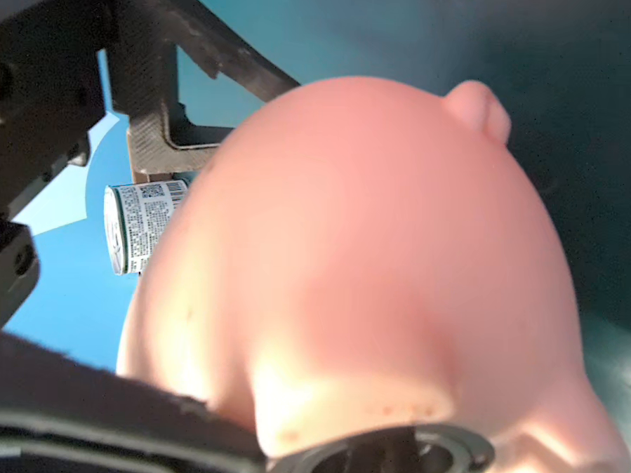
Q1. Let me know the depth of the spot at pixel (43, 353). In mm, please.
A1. The spot at pixel (43, 353) sits about 73 mm away.

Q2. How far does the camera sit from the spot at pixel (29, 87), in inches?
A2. I'd say 5.0 in.

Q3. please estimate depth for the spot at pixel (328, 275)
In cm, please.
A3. Estimated at 8.0 cm.

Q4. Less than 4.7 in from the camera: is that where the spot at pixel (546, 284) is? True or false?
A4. true

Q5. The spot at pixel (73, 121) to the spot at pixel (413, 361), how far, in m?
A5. About 0.127 m apart.

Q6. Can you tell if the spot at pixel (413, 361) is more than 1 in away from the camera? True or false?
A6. true

